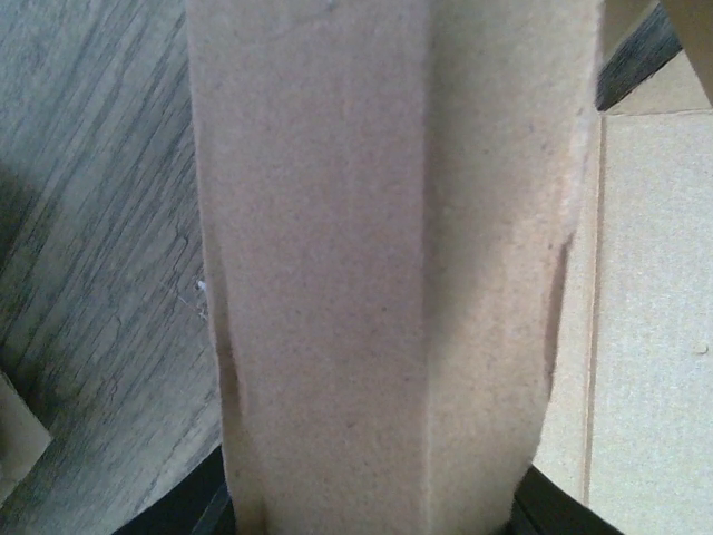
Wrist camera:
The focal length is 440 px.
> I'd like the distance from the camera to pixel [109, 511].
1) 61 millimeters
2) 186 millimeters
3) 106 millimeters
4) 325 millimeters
2
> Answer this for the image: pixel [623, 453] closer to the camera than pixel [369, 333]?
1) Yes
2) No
2
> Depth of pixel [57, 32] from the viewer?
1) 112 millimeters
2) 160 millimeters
2
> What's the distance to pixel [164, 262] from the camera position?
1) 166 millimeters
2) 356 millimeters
1
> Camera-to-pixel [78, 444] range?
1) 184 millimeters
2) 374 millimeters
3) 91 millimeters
1
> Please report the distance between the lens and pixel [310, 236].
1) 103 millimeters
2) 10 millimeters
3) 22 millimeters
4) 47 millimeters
4
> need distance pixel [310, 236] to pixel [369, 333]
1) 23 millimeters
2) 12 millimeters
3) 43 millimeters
2
